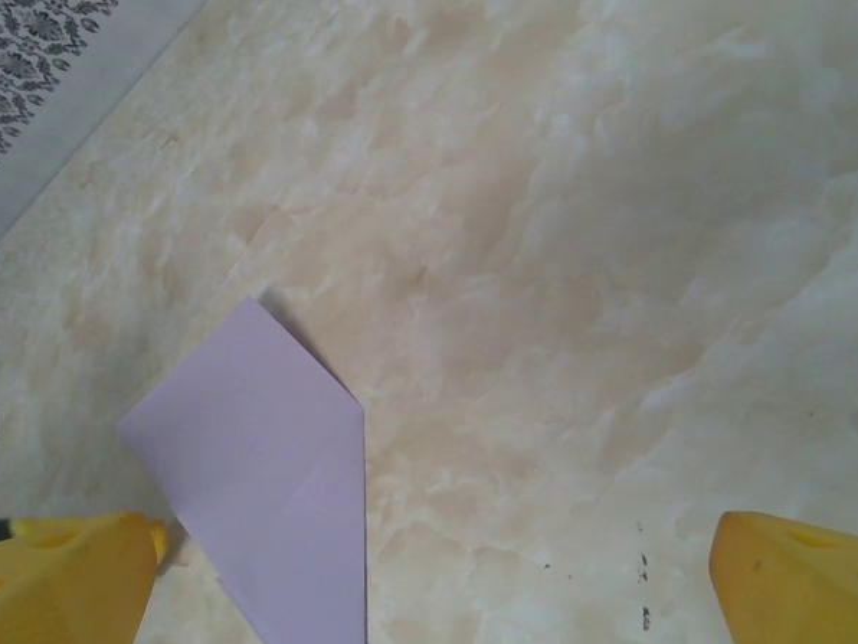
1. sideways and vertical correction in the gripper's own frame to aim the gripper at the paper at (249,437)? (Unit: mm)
left 90 and down 100
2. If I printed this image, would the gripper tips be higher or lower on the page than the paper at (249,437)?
lower
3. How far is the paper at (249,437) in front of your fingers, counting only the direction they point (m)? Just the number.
0.162
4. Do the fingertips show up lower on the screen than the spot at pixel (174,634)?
no
